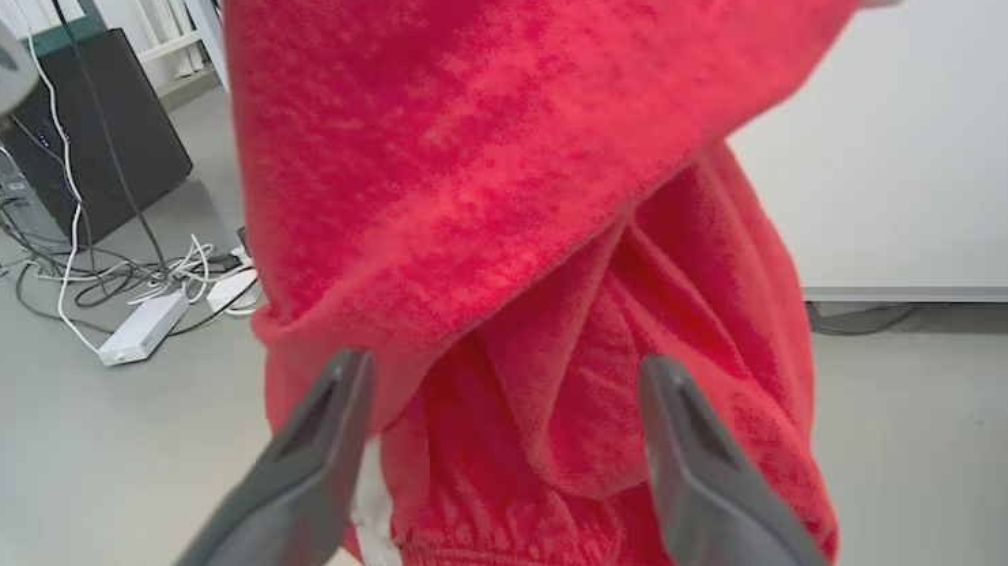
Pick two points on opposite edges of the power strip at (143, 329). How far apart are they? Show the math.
True size ~ 20.2 cm
Endpoints: (112, 365), (178, 291)
Size in pixels = sqrt((178 - 112)**2 + (365 - 291)**2) = 99 px
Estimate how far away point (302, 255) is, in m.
0.117
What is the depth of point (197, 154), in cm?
241.8
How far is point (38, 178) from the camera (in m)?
1.675
